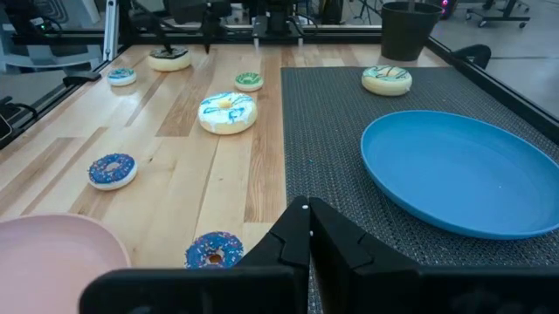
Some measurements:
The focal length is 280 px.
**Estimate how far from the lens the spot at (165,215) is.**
0.279 m

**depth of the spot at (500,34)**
3.952 m

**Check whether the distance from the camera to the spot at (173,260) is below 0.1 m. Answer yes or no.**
no

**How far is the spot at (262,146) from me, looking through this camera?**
0.369 m

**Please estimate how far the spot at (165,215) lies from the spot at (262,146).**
0.147 m

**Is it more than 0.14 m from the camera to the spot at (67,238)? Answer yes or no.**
yes

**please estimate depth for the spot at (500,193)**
0.294 m

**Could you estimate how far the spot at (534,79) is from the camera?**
2.786 m

